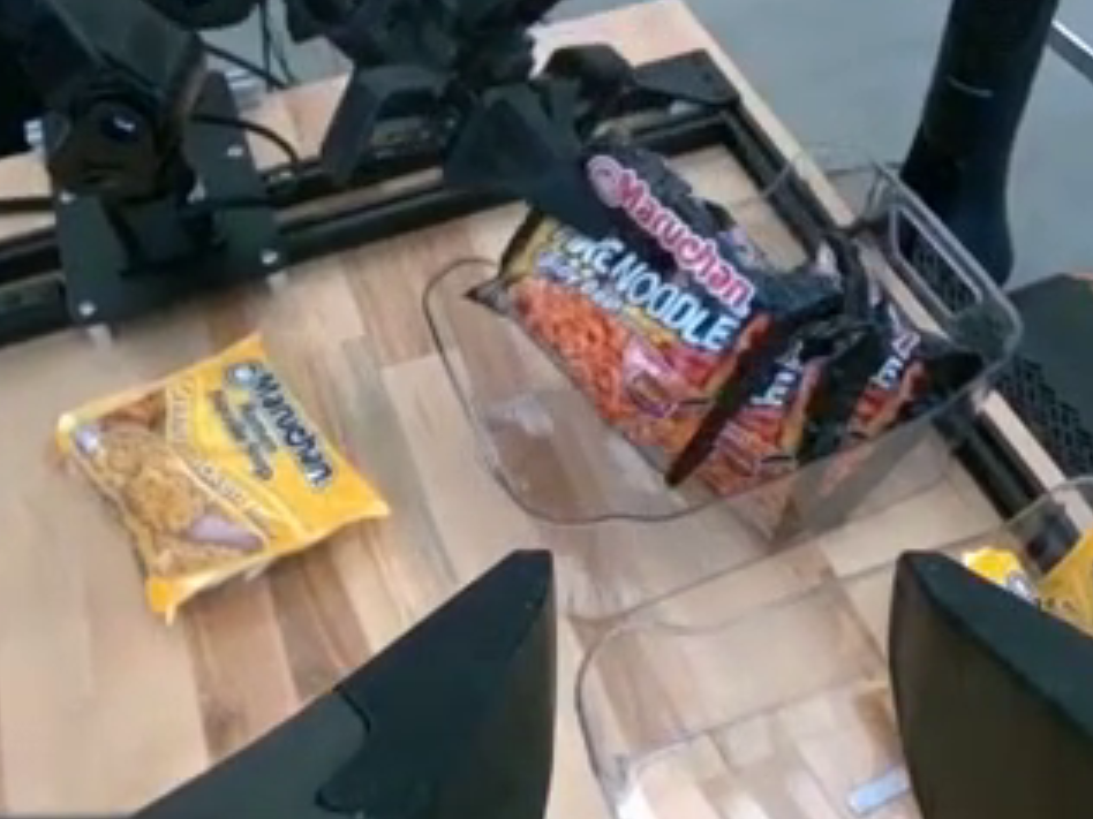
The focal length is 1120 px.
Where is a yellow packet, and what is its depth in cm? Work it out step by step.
Location: (230, 485)
Edges: (118, 517), (310, 422)
Span in pixels = sqrt((310 - 118)**2 + (517 - 422)**2) = 214 px
Actual span ~ 10.3 cm
Distance from the camera = focal length * actual span / span in pixels = 1120 * 10.3 / 214 = 53.9 cm
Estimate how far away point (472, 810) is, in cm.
7.2
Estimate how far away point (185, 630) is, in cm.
54.6
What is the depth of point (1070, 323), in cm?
163.3
